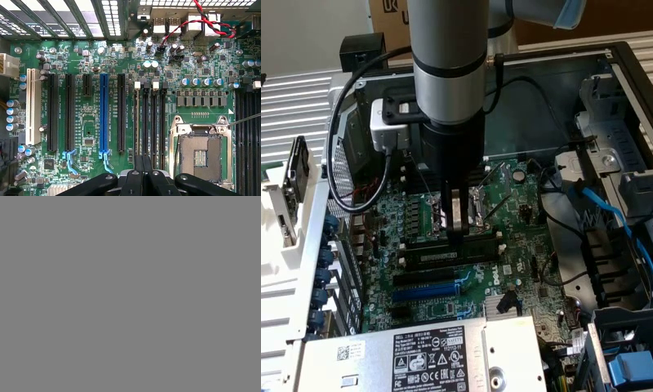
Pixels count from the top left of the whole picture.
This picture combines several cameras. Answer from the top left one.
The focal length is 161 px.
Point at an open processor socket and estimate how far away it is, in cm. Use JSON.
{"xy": [200, 153], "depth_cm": 19.4}
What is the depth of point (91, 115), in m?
0.195
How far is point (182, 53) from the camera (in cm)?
19.7
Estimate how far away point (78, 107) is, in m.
0.195
